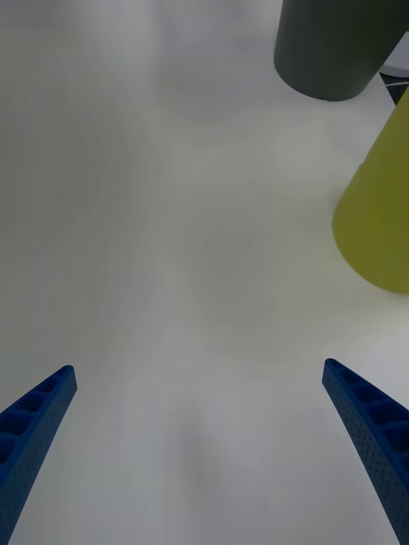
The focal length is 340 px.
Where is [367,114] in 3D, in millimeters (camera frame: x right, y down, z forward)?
(255, -246, 506)

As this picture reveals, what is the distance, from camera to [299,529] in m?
0.290

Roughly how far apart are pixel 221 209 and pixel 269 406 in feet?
0.769

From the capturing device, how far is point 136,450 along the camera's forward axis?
30.4 cm

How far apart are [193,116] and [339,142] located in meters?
0.214

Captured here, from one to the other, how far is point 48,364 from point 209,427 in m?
0.168

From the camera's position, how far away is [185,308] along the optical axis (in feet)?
1.195

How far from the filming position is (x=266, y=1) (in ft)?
2.002

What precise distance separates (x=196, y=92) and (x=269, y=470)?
503 mm

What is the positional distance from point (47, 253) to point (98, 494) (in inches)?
9.74

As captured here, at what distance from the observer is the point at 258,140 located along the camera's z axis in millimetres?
473

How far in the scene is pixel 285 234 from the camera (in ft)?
1.354

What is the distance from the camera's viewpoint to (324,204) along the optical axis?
435mm

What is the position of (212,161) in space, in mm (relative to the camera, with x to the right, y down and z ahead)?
(16, -154, 451)

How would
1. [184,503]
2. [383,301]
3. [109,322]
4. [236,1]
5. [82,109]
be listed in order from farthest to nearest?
[236,1], [82,109], [383,301], [109,322], [184,503]

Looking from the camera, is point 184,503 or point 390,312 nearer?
point 184,503

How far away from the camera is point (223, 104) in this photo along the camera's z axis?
0.497 metres

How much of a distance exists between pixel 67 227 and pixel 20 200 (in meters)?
0.073

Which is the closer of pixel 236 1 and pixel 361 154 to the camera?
pixel 361 154

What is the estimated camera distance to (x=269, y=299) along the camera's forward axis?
0.377 m

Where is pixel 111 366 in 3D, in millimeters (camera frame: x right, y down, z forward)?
(-89, 91, 331)

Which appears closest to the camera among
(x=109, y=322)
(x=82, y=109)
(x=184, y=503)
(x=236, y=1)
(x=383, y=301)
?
(x=184, y=503)

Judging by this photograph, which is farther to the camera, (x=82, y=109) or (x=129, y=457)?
(x=82, y=109)
